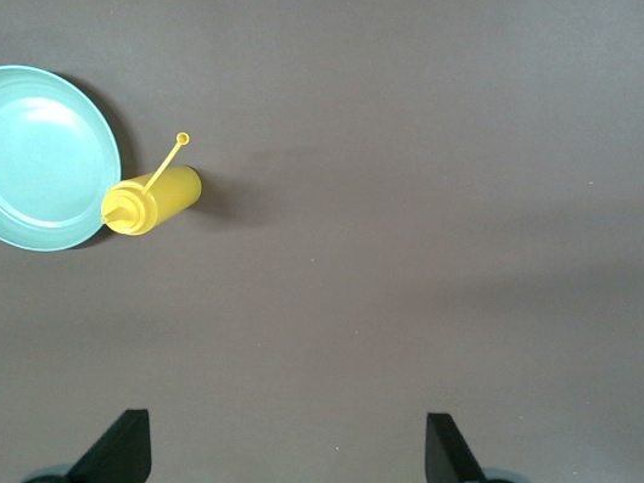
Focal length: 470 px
Comparing point (x=238, y=387) with point (x=115, y=209), the nearer to the camera is point (x=115, y=209).
Comparing point (x=78, y=382) with point (x=303, y=147), the nearer to the camera is point (x=303, y=147).
Seen from the camera, point (x=606, y=360) lies at a depth of 57 cm.
The camera is separated from point (x=614, y=366) by 58 cm.
The distance from the camera to point (x=178, y=159) comes out to 53 cm.
A straight line from point (x=303, y=147) to point (x=606, y=360) would be 45 cm long.
